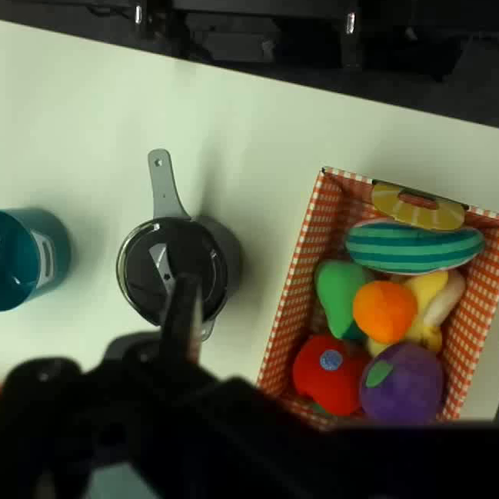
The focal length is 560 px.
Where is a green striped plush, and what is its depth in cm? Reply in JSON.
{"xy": [414, 246], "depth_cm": 47.9}
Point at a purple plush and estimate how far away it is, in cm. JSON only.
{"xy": [406, 389], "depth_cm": 49.1}
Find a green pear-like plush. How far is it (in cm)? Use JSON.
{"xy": [340, 295], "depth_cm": 54.8}
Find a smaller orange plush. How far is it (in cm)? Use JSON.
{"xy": [384, 312], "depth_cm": 50.8}
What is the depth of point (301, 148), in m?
0.62
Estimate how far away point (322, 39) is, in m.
1.35
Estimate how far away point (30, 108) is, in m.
0.69
